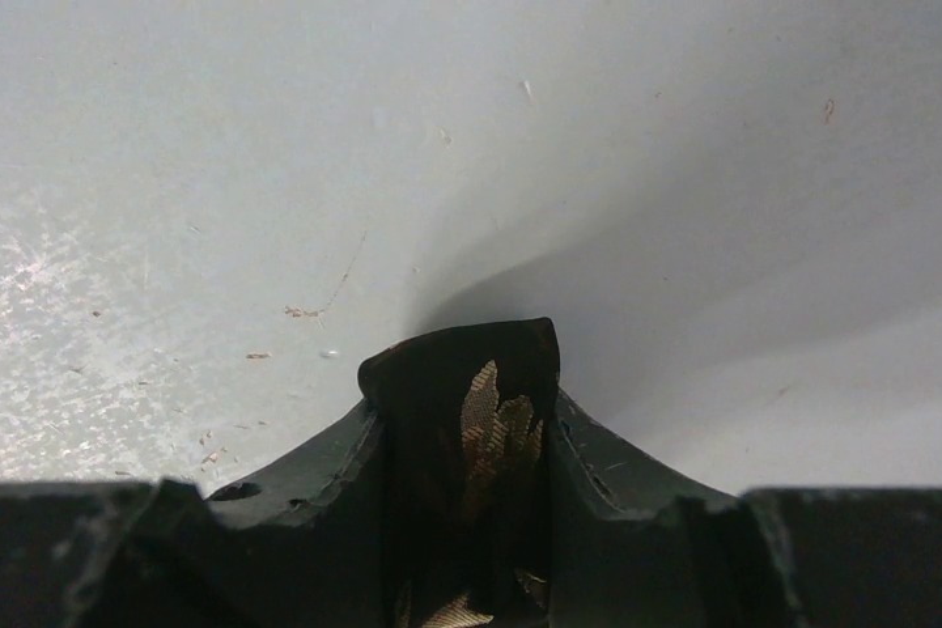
- What is the fingertip distance to the dark gold-leaf-print fabric necktie at x=461, y=386?
- 38 mm
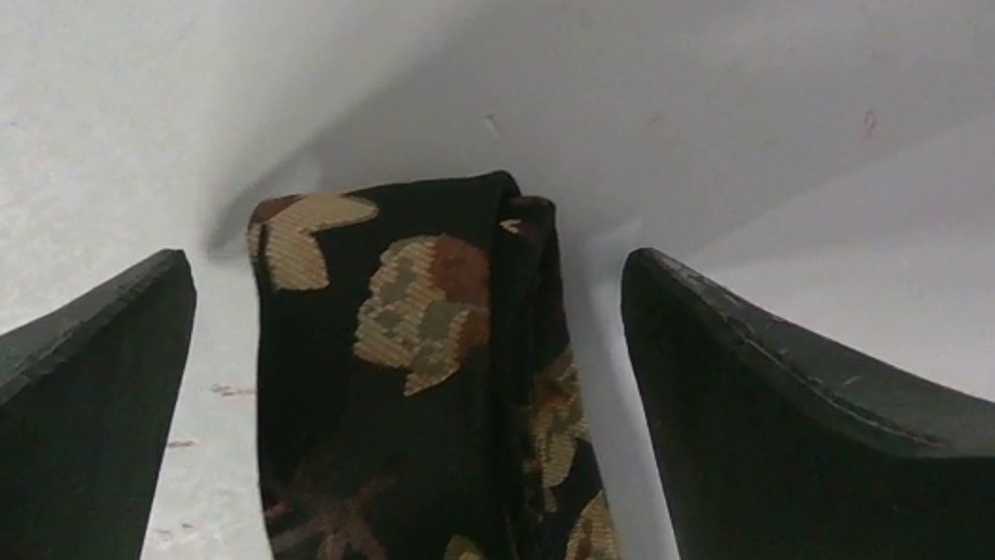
- What is the fingertip distance to the dark gold-leaf-print fabric necktie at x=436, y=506?
- 52 mm
